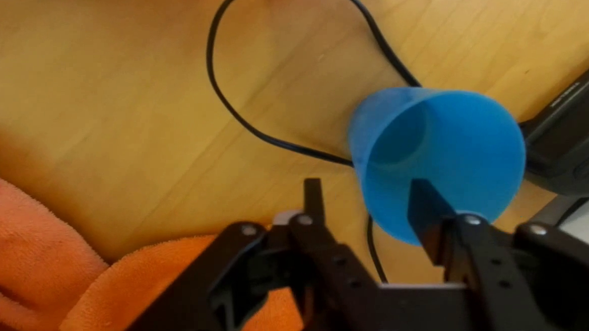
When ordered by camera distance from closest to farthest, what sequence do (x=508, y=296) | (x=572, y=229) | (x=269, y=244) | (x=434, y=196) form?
(x=508, y=296) < (x=269, y=244) < (x=434, y=196) < (x=572, y=229)

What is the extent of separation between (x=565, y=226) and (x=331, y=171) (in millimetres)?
195

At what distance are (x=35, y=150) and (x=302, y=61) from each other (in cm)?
17.8

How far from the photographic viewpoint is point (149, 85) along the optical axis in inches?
8.94

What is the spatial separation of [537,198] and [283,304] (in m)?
0.206

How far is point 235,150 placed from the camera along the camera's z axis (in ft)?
0.807

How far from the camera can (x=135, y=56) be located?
0.724 feet

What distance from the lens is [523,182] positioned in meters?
0.273

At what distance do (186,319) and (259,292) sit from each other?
0.124 ft

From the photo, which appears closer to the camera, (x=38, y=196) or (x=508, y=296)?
(x=508, y=296)

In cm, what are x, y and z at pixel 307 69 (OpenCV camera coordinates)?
(0.8, -6.0, 23.1)

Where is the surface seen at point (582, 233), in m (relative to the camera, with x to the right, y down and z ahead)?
(0.229, 0.054, 0.293)

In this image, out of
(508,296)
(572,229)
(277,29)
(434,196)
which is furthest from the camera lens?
(572,229)

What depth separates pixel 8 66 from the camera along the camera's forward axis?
21.8cm

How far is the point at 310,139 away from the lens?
247 millimetres

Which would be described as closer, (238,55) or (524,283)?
(524,283)

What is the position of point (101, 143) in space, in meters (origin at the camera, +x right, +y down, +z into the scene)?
(-0.124, -0.014, 0.238)

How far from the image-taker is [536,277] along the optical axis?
0.115 meters

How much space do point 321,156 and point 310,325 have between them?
0.168 metres

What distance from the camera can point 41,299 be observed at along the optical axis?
0.241 m

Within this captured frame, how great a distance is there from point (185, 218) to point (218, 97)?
0.089 metres

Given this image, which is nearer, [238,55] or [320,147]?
[238,55]

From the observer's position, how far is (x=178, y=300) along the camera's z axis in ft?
0.291
